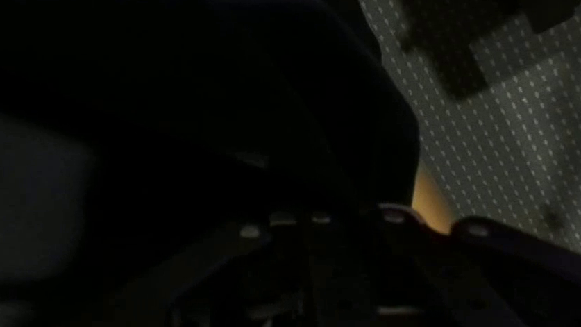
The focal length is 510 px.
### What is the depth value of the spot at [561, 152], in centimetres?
About 122.4 centimetres.

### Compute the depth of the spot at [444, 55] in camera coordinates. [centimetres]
About 116.8 centimetres.

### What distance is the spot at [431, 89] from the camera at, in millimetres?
About 1195 millimetres.

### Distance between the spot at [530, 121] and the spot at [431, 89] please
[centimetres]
About 22.9 centimetres.

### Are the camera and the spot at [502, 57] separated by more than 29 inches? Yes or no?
Yes.

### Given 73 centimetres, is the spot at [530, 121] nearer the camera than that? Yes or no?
No.

